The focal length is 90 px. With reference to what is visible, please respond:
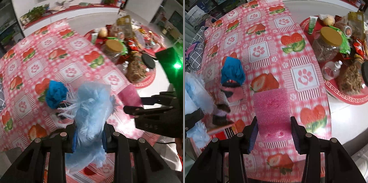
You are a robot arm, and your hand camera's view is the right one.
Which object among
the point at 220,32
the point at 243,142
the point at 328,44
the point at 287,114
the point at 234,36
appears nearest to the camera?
the point at 243,142

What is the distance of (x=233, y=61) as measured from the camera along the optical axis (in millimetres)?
232

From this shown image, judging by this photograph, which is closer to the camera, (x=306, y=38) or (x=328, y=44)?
(x=306, y=38)

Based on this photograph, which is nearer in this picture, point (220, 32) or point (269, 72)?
point (269, 72)

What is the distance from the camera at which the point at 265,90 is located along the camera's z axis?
24.9 cm

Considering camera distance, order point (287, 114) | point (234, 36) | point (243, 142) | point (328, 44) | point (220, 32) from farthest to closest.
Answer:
point (220, 32) → point (234, 36) → point (328, 44) → point (287, 114) → point (243, 142)

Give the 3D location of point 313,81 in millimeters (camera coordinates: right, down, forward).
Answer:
(105, -30, 229)

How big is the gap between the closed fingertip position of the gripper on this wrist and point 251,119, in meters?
0.146

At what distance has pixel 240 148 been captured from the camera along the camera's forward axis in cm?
5.8

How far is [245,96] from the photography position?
0.256 metres

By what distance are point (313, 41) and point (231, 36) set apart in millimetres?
445

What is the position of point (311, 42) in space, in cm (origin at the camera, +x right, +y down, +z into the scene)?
(20.8, -28.9, 42.2)

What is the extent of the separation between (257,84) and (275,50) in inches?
4.95

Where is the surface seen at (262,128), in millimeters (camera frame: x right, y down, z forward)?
(-18, 47, 103)

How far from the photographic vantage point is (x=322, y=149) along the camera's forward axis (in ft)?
0.197

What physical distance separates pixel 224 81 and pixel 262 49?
0.161 m

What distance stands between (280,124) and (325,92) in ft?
0.591

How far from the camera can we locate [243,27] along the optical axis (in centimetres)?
30.2

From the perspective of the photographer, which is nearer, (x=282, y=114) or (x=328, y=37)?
(x=282, y=114)

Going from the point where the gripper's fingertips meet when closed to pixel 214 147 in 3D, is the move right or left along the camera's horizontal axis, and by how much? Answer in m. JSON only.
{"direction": "left", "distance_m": 0.053}

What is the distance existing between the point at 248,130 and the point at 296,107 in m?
0.171

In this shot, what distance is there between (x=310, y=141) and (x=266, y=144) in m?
0.211

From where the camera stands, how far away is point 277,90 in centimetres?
10.2

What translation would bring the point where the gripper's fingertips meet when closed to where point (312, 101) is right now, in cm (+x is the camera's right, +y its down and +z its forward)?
(10.2, -1.6, 9.8)

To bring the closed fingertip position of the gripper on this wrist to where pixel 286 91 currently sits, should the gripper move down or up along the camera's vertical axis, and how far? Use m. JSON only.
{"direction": "up", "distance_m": 0.044}

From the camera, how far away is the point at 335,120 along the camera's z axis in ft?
1.407

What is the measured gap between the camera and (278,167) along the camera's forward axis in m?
0.195
